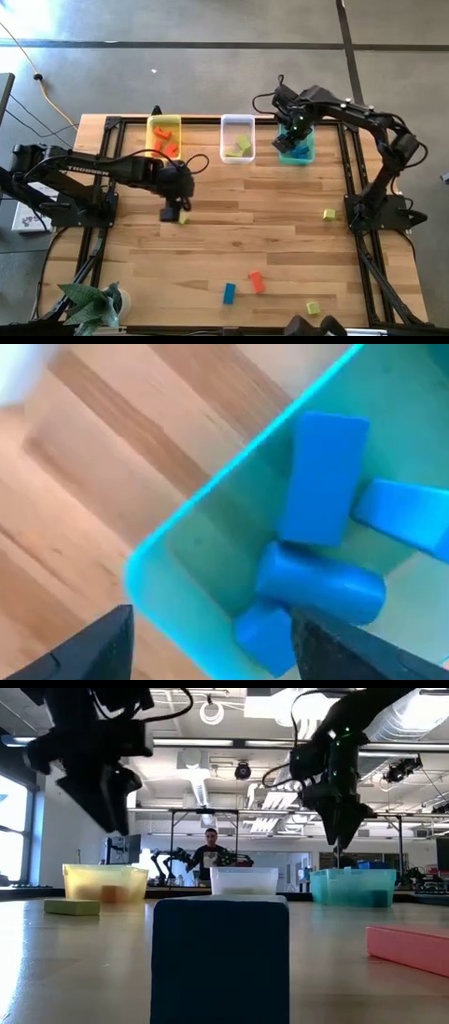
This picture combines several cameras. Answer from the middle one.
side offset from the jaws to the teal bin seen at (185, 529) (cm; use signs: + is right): -0.7
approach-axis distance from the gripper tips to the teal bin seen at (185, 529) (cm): 11.7
